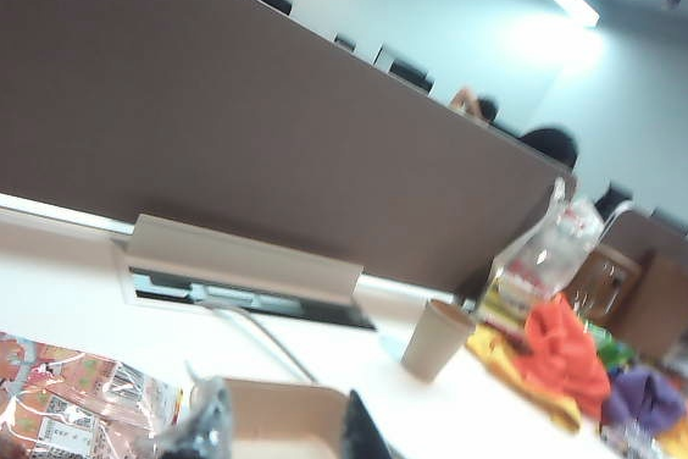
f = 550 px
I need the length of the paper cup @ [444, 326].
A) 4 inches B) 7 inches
A
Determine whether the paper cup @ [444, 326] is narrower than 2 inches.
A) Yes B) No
B
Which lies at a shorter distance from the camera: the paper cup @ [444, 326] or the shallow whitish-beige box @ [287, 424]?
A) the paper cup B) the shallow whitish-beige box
B
